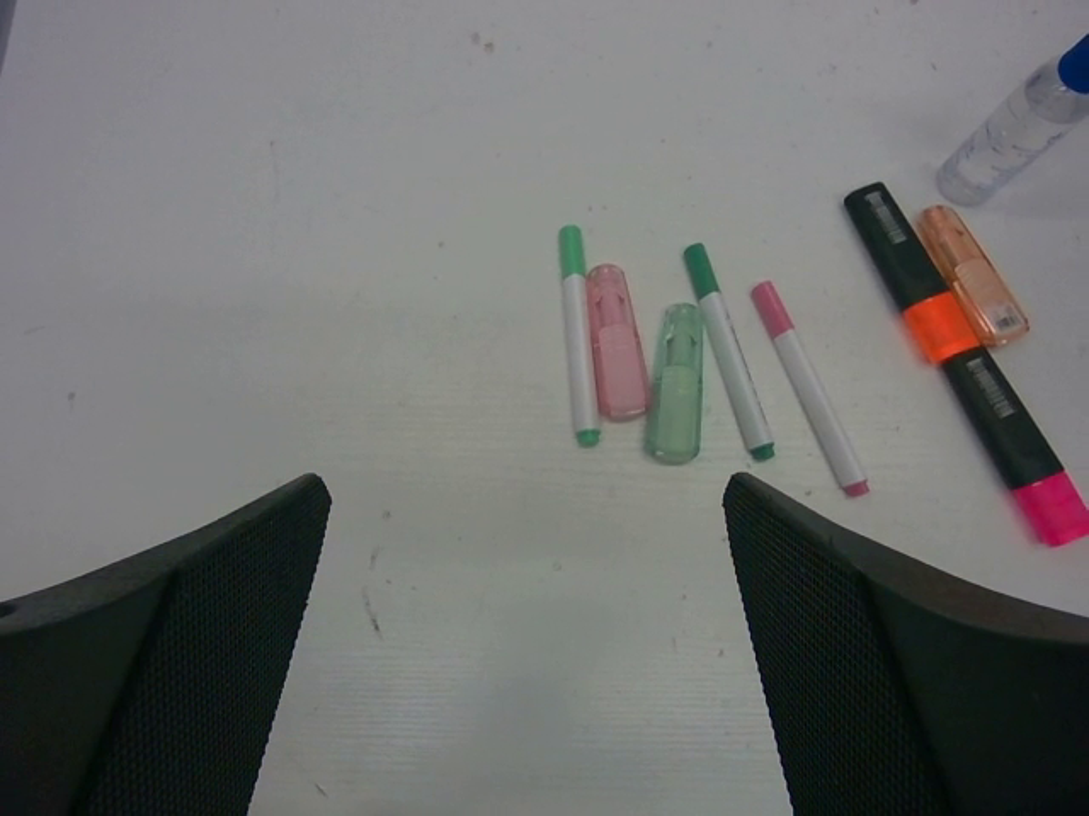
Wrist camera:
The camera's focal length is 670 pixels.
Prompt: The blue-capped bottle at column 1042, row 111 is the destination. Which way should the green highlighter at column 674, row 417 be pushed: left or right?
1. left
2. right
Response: 2. right

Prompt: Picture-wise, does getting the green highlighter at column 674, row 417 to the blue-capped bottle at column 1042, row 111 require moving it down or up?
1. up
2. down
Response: 1. up

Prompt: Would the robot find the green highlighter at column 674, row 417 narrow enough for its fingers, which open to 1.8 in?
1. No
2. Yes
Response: 2. Yes

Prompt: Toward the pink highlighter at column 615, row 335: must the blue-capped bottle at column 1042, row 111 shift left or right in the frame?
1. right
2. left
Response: 2. left

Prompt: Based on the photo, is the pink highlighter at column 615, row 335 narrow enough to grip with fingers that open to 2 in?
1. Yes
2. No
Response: 1. Yes

